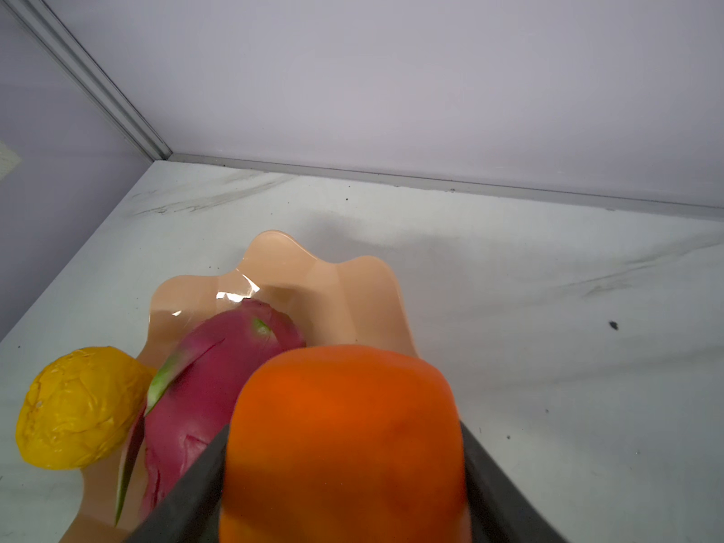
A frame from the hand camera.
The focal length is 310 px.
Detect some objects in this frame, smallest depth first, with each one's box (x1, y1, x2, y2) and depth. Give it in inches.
1. pink dragon fruit: [115, 299, 305, 524], 6.3 in
2. yellow fruit: [16, 347, 153, 469], 6.5 in
3. beige plastic bowl: [61, 231, 418, 543], 8.3 in

